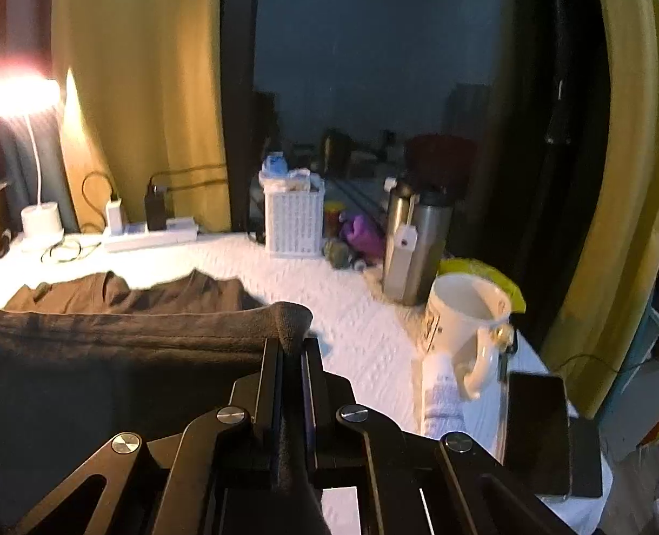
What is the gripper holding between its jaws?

Dark brown fabric

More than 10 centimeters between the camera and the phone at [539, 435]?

yes

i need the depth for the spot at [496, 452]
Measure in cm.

26 centimeters

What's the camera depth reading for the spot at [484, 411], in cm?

31 centimeters

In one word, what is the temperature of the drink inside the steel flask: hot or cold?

I can't tell; a photo doesn't show temperature.

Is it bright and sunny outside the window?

No, it looks dark outside.

